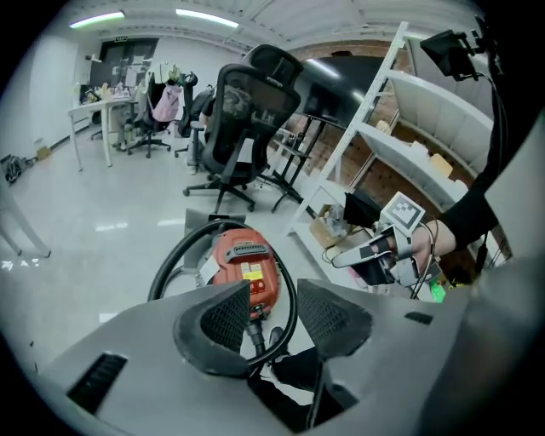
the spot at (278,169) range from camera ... 2141 mm
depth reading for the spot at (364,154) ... 1092 mm
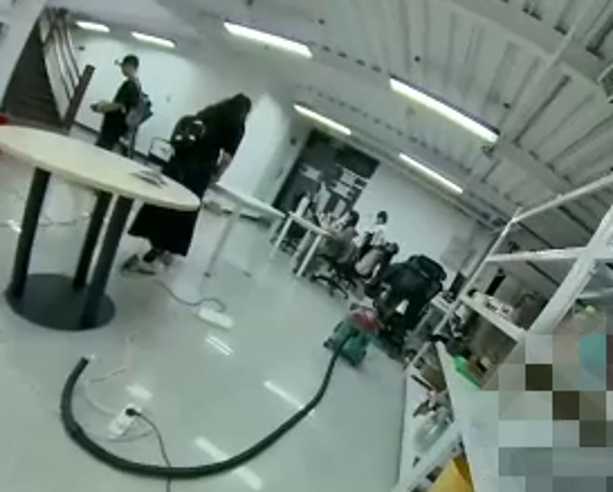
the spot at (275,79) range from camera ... 6311 mm
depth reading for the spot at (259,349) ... 2211 mm
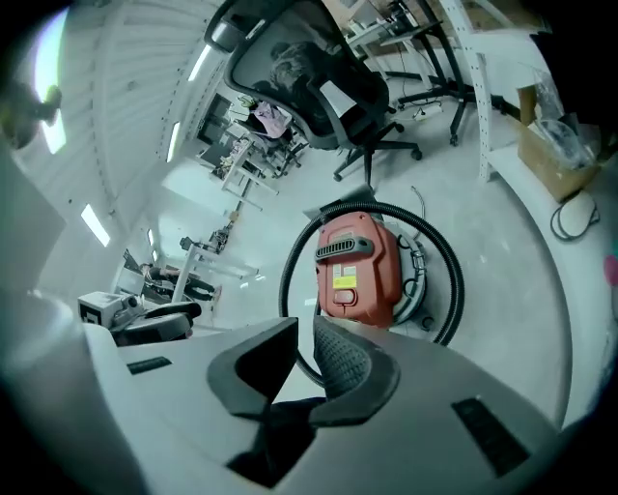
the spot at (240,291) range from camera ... 1834 mm
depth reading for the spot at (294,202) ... 1666 mm
